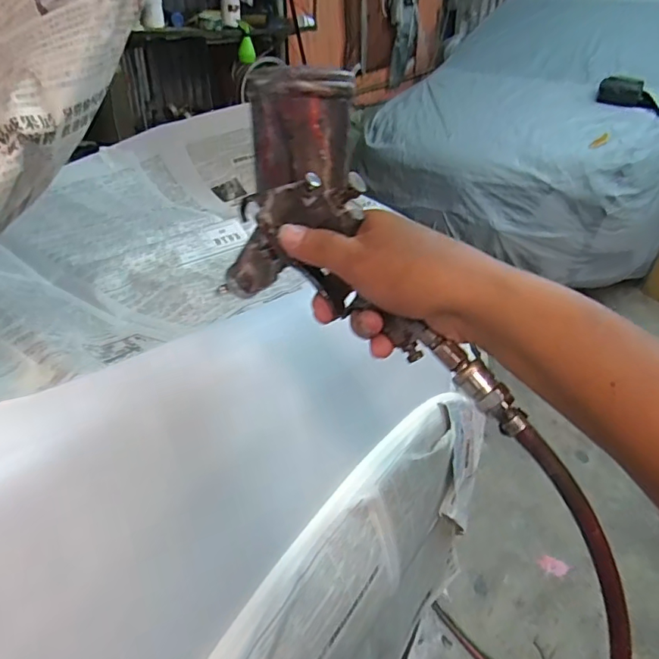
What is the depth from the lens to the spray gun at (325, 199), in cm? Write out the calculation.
Edges: (322, 69), (509, 436)
Real span across the line of sight: about 29.3 cm
Span in pixels = sqrt((509 - 322)^2 + (436 - 69)^2) = 412 px
Focal length: about 510 px
Distance from the camera = focal length * real span / span in pixels = 510 * 29.3 / 412 = 36.3 cm
